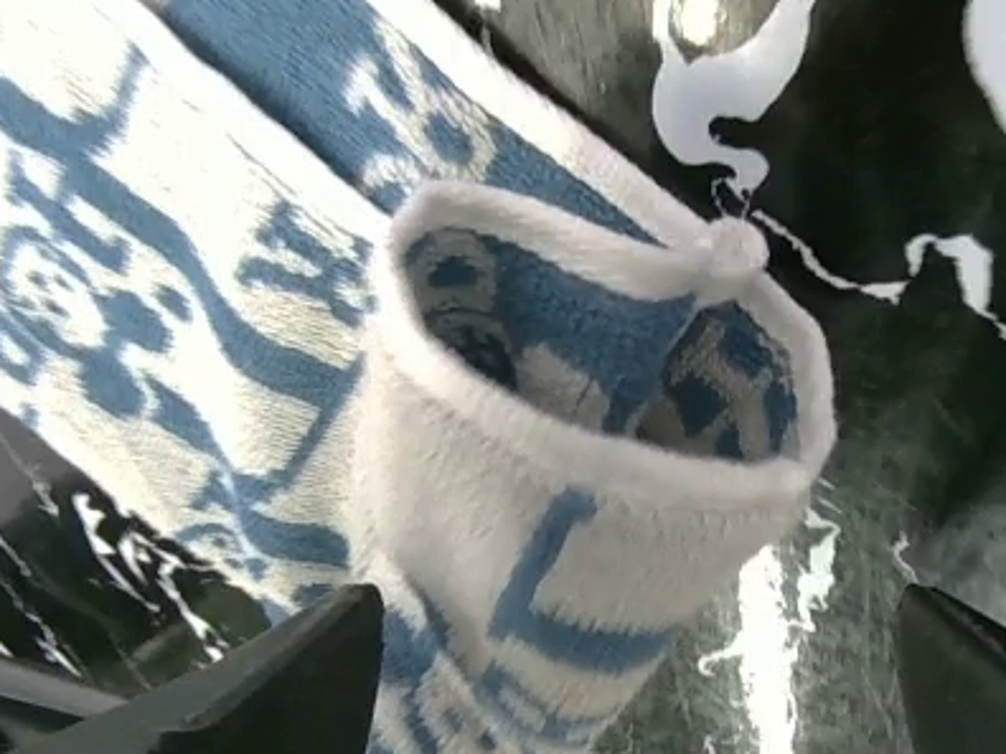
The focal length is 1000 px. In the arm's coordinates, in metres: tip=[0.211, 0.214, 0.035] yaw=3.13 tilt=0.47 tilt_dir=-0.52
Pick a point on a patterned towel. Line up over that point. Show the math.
Patterned towel: pixel (176, 171)
Spot straight below the gripper: (636, 609)
Error right in the image ≈ -0.088 m
Error up in the image ≈ 0.049 m
Image right, in the arm's axes = (cos(yaw), sin(yaw)) = (cos(3.13), sin(3.13)) = (-1.000, 0.012)
Image up, in the arm's axes = (-sin(yaw), cos(yaw)) = (-0.012, -1.000)
Move = error right × image right + error up × image up = -0.088 × (-1.000, 0.012) + 0.049 × (-0.012, -1.000) = (0.087, -0.050) m
New position = tip + move = (0.211, 0.214) + (0.087, -0.050) = (0.298, 0.164) m
Distance to move = √(0.087² + (-0.050)²) = 0.100 m
Lined up before moving (within 0.02 m)? 0.100 ≥ 0.02, so no
